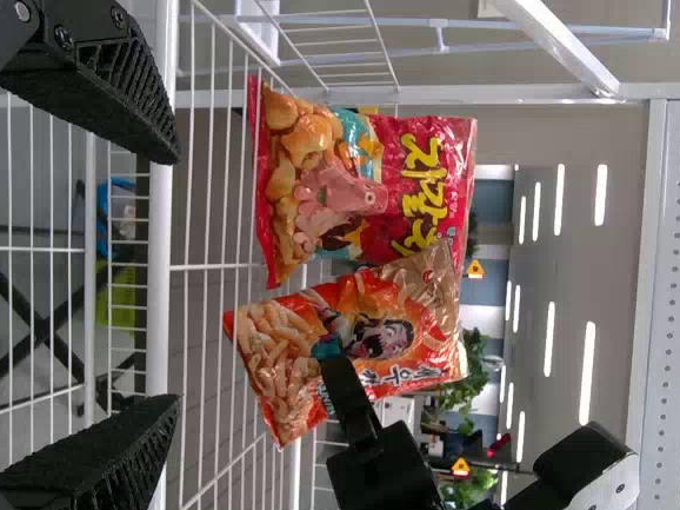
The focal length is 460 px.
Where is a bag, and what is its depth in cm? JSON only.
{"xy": [366, 189], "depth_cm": 38.4}
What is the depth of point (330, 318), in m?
0.401
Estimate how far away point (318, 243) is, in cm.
39.9
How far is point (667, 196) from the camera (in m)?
0.437
